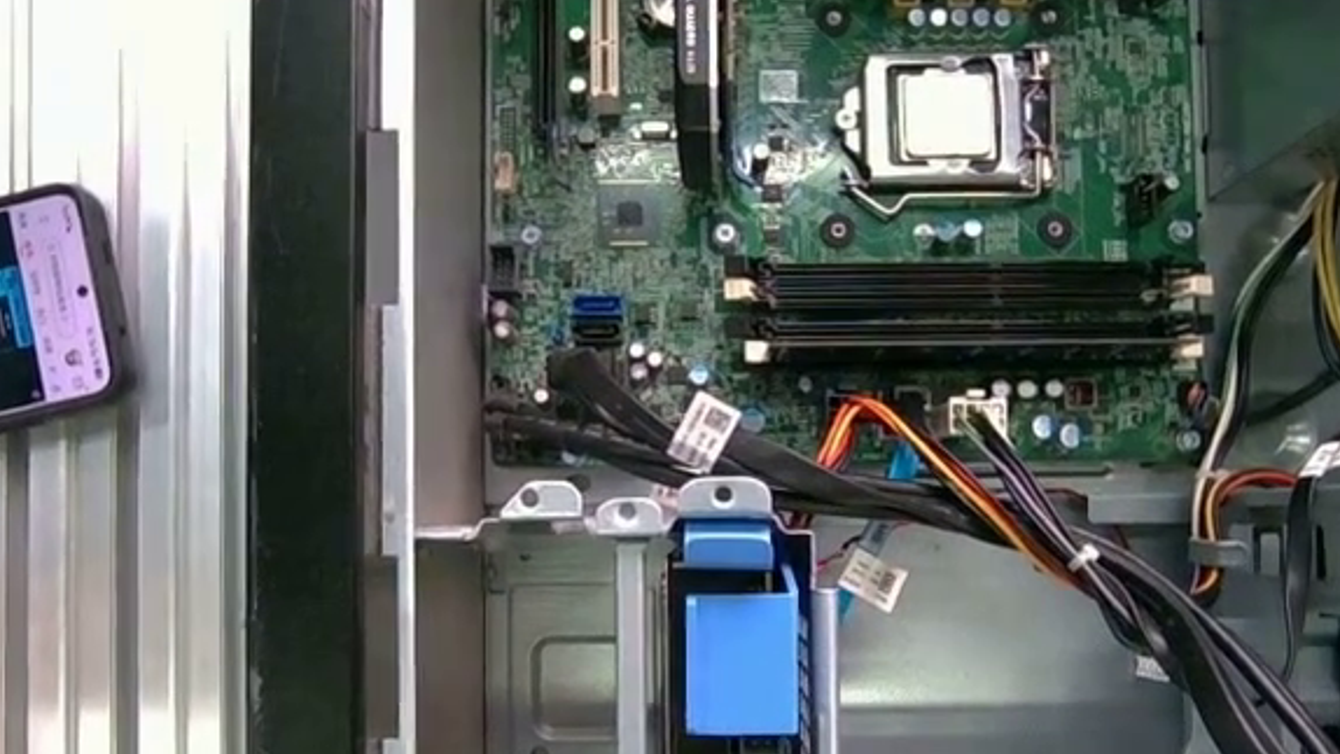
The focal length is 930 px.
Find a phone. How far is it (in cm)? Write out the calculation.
Pixel: (43, 351)
Endpoints: (21, 193), (46, 418)
Span in pixels = √((46 − 21)² + (418 − 193)²) = 226 px
Real span ≈ 8.0 cm
Depth = focal length × real span ÷ span in pixels = 930 × 8.0 ÷ 226 = 32.9 cm
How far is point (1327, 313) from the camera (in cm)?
29.0
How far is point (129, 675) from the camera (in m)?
0.327
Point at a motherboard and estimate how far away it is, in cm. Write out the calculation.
Pixel: (815, 162)
Endpoints: (491, 191), (1196, 191)
Span in pixels = 1196 − 491 = 705 px
Real span ≈ 24.2 cm
Depth = focal length × real span ÷ span in pixels = 930 × 24.2 ÷ 705 = 31.9 cm
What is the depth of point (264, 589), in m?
0.154
